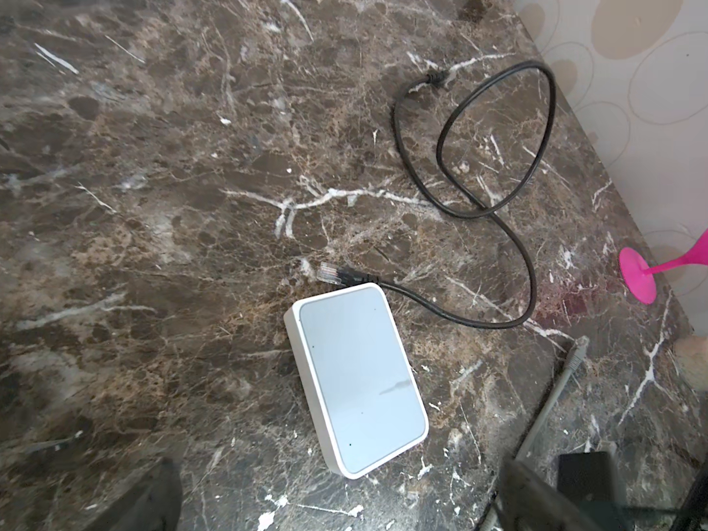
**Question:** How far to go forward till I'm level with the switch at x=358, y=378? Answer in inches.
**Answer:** 4.0

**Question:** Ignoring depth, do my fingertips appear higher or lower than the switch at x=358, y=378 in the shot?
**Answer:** lower

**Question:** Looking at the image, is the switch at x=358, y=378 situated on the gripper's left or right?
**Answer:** right

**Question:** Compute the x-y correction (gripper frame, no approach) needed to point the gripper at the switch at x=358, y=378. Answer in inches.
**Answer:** 0.5 right and 2.0 down

